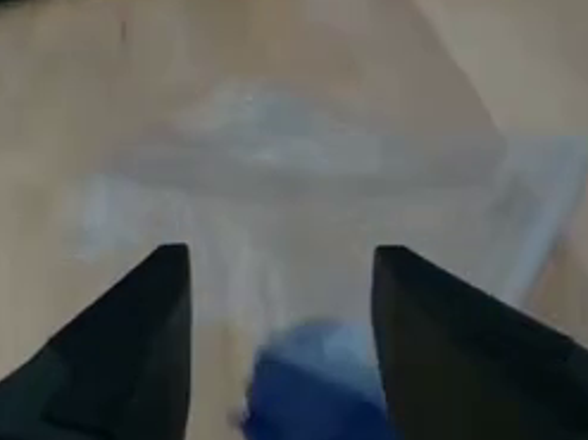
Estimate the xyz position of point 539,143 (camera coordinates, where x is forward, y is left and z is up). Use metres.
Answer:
(0.319, -0.098, 0.031)

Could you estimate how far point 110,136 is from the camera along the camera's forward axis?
16.05 inches

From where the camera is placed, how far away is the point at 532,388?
0.070m

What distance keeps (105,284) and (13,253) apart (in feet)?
0.208

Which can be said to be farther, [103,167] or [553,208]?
[103,167]

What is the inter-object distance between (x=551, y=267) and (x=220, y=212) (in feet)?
0.456

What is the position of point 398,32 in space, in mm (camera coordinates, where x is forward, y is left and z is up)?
(399, -53, 98)

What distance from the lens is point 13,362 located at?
316 millimetres

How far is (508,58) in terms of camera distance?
1.182ft

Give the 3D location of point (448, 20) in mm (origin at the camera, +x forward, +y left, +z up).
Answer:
(393, -78, 102)

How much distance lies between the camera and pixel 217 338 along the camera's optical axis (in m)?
0.297

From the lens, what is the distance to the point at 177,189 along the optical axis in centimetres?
36.3

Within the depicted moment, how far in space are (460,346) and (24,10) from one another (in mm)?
544

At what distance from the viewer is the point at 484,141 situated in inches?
12.94

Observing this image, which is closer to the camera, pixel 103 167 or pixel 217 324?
pixel 217 324

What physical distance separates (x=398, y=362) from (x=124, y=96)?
1.189 ft

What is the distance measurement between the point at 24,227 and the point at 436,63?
21.7cm

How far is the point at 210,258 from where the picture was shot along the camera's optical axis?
0.327m

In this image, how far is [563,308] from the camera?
0.268 meters

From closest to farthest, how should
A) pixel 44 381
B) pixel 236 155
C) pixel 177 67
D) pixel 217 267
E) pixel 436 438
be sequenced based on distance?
pixel 44 381 < pixel 436 438 < pixel 217 267 < pixel 236 155 < pixel 177 67

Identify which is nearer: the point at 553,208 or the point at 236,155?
the point at 553,208

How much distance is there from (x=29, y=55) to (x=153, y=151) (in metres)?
0.168

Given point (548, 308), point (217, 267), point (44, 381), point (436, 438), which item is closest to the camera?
point (44, 381)
